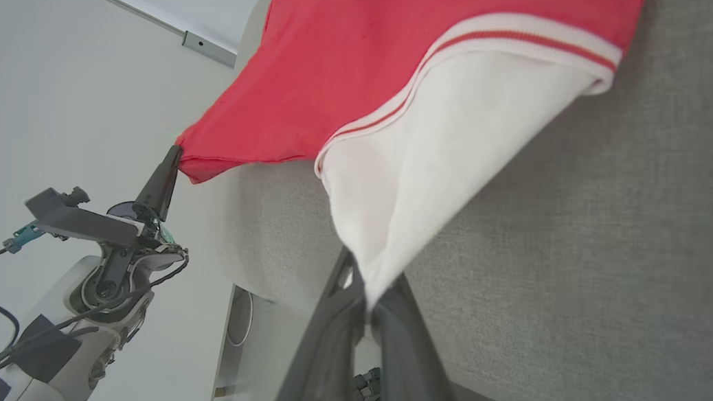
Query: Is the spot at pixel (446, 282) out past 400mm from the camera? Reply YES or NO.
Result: NO
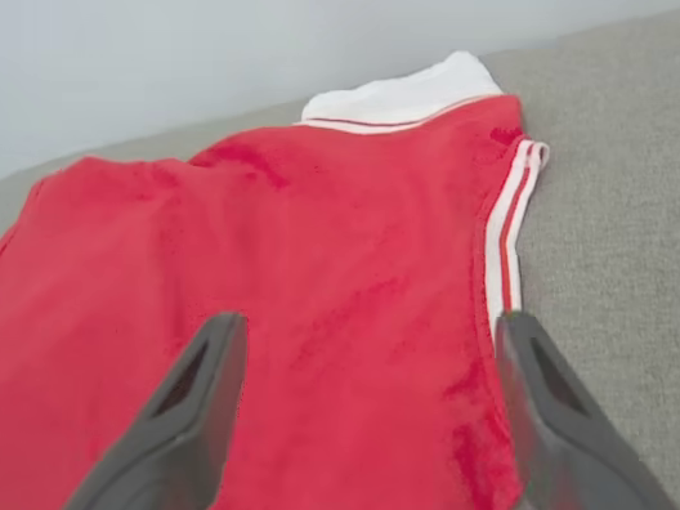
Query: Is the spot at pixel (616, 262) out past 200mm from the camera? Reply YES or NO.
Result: YES
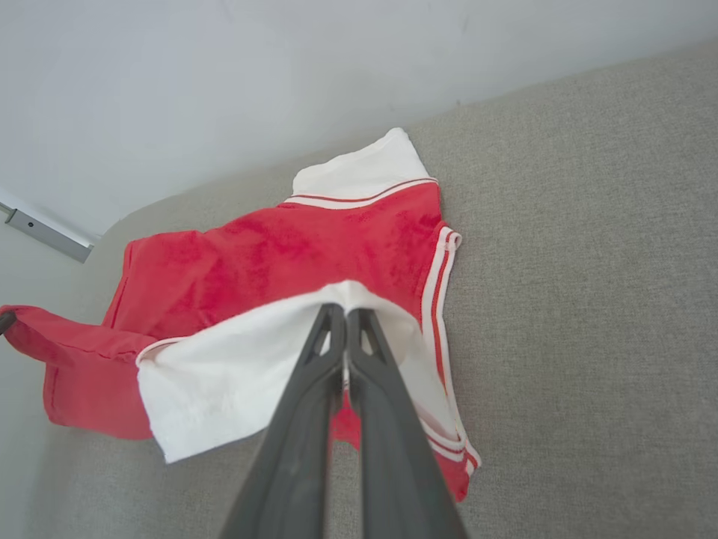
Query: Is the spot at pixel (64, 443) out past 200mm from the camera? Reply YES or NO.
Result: YES
